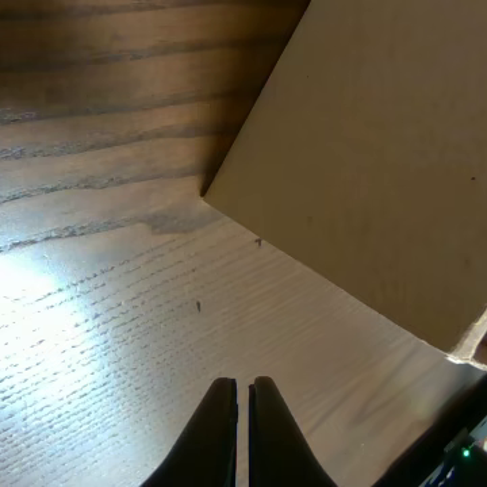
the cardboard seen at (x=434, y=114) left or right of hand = right
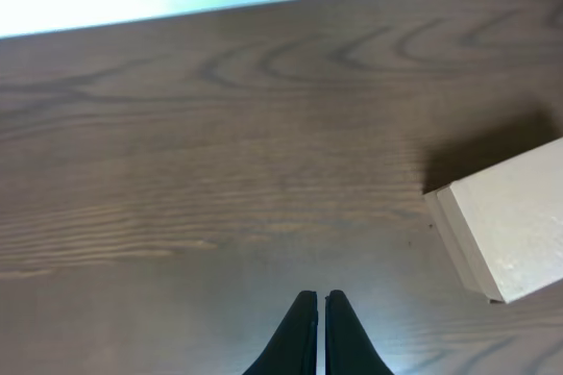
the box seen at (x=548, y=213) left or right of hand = right
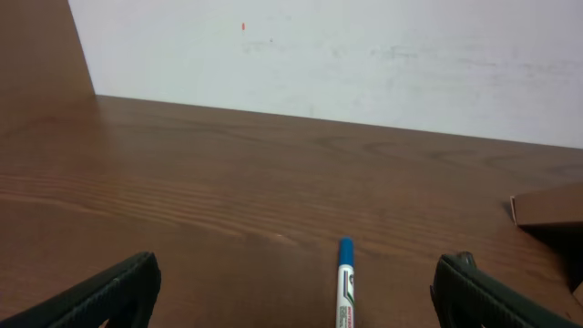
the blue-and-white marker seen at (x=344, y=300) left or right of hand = right
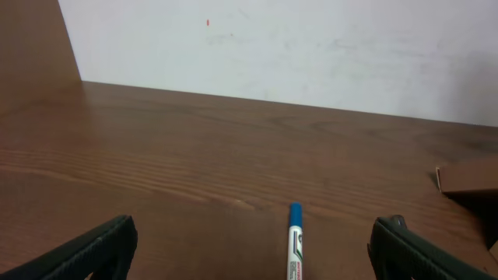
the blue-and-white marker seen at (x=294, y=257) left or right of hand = right
